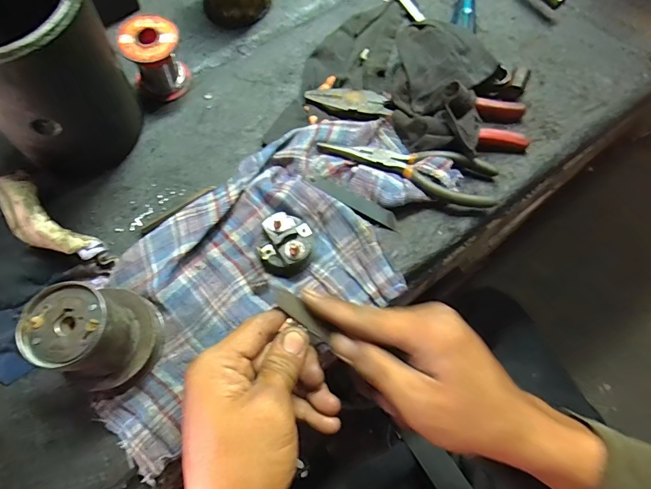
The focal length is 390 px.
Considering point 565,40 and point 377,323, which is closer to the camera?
point 377,323

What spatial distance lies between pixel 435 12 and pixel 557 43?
0.424 feet

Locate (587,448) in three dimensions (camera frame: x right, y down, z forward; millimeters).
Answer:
(149, 118, 240)

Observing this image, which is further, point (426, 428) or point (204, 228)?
point (204, 228)

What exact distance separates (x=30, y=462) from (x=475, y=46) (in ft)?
1.621

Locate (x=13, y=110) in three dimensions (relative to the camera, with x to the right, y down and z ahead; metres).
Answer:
(-0.213, -0.091, 0.242)

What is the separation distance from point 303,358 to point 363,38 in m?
0.337

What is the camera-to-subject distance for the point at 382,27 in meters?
0.428

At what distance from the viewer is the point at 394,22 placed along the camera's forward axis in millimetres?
434

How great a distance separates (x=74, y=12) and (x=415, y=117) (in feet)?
0.887

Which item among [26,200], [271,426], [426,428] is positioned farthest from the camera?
[26,200]

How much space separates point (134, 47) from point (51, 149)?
0.114 m

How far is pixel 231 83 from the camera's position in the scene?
379 millimetres

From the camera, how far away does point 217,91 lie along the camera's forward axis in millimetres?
373

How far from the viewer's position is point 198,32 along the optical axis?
1.321 feet

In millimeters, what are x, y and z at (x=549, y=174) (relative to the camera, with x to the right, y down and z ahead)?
(209, -66, 389)

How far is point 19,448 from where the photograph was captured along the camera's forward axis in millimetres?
252

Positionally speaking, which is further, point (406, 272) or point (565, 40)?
point (565, 40)

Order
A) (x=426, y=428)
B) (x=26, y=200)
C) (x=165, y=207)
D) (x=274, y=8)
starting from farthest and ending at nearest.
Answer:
(x=274, y=8)
(x=165, y=207)
(x=26, y=200)
(x=426, y=428)

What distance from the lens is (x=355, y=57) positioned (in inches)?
15.78

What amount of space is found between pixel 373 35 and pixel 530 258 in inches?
38.73

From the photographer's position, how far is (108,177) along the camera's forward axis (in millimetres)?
331

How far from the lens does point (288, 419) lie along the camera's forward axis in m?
0.211
